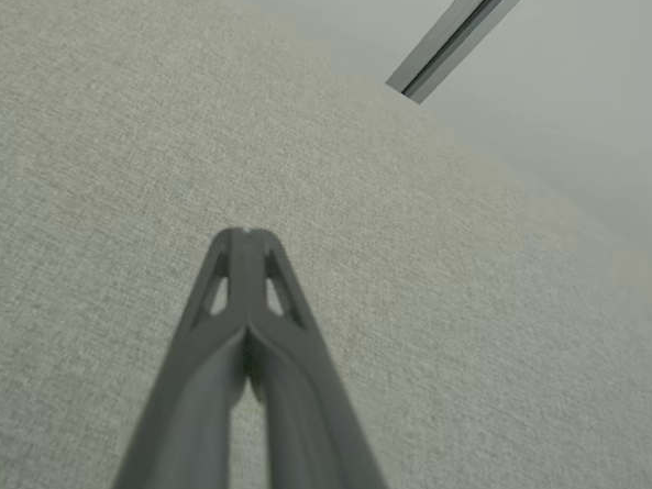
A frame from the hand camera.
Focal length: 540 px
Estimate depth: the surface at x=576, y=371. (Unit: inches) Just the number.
12.7
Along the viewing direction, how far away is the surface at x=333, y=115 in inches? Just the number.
14.0
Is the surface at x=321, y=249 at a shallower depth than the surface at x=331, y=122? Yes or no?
yes
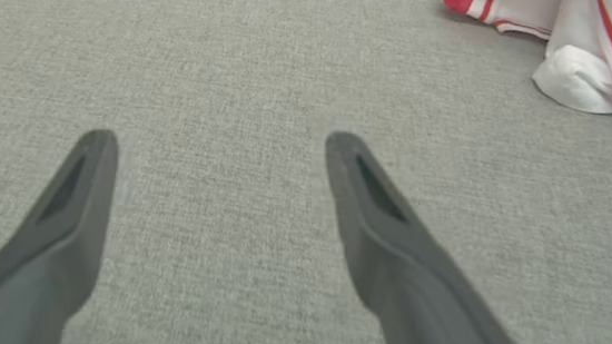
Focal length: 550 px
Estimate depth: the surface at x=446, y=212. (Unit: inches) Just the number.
8.5
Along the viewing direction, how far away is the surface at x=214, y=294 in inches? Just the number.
6.9
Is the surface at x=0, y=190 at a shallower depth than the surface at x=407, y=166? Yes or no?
yes
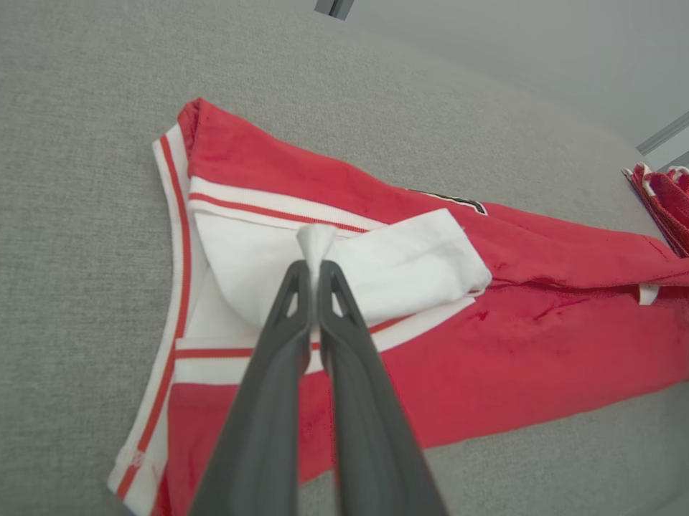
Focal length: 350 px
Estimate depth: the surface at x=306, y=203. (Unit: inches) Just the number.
7.3
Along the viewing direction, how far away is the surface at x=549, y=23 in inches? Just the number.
27.8
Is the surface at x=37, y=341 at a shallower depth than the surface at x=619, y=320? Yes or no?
yes
